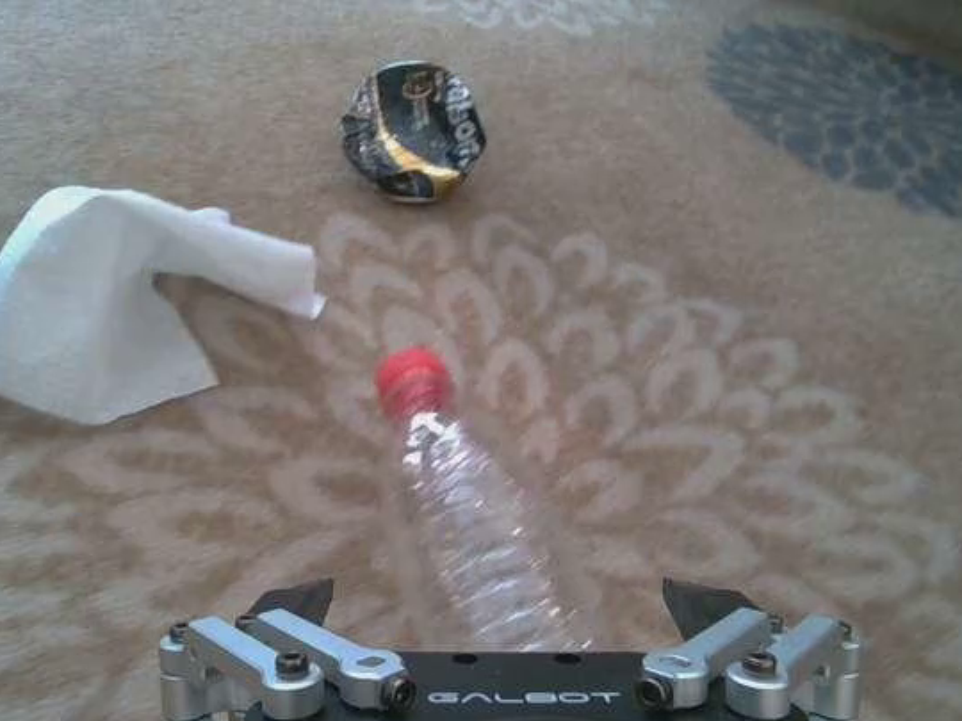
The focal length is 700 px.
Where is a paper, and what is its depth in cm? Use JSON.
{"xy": [68, 333], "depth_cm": 29.3}
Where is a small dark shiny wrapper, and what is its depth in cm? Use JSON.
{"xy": [412, 125], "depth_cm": 45.3}
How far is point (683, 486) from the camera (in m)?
0.330
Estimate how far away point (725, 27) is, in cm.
73.3
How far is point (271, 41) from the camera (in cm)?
56.0
